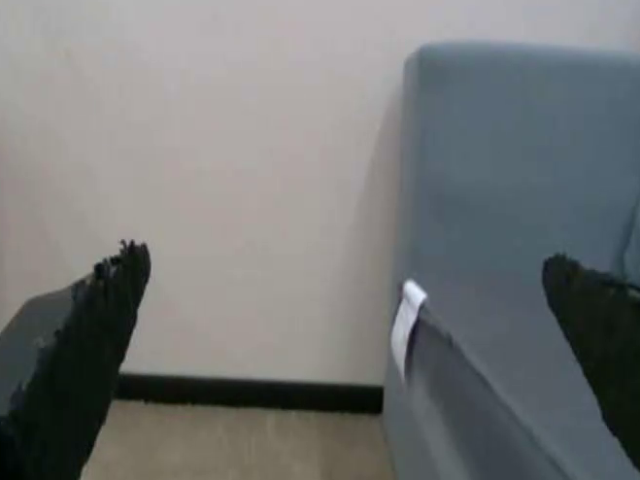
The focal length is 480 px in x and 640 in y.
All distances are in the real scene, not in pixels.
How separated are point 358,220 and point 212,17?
1.388 ft

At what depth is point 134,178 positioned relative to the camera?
0.96 meters

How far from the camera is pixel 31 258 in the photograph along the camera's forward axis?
967 millimetres

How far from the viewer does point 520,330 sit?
1.716 ft

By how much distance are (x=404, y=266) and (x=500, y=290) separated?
0.666 ft

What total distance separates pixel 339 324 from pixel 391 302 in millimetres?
128

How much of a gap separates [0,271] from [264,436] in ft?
2.01

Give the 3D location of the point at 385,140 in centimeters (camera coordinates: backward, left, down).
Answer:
(-97.8, -13.2, -15.2)

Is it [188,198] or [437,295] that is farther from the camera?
[188,198]

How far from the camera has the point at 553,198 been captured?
0.82m

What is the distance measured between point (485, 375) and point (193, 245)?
2.308ft

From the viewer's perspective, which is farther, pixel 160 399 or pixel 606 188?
pixel 160 399

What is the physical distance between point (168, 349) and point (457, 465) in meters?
0.72

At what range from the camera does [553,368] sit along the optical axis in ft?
1.39

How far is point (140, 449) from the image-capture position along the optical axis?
86.0 cm

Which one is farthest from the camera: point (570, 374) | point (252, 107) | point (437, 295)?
point (252, 107)

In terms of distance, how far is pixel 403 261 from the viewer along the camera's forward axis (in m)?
0.87

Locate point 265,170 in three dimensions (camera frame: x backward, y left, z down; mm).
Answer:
(-974, 112, -106)

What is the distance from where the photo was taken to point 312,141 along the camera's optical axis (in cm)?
97.2

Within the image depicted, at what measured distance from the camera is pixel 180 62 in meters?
0.94

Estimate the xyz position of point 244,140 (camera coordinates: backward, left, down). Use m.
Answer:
(-0.966, 0.155, -0.151)

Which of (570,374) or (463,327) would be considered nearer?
(570,374)

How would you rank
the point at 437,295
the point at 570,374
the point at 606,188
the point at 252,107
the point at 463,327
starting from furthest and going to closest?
the point at 252,107 > the point at 606,188 > the point at 437,295 > the point at 463,327 > the point at 570,374
